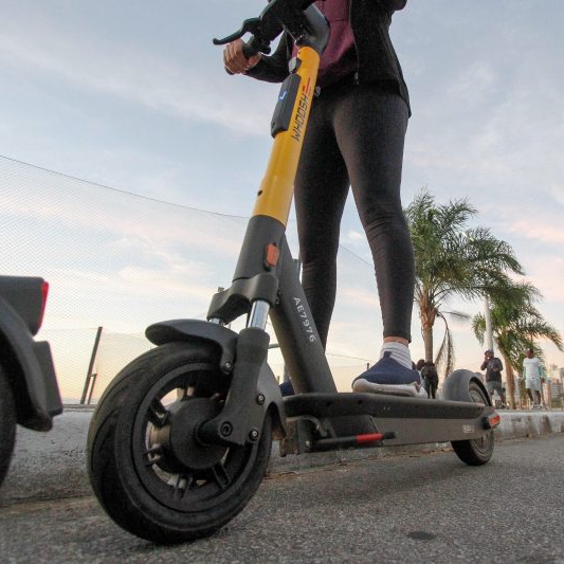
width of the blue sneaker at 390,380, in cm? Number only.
8.7
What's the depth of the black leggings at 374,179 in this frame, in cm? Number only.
135.4
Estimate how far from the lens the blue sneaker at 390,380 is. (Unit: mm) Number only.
1246
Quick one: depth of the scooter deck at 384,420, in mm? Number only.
1159
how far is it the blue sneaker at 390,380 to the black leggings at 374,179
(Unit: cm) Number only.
46.6
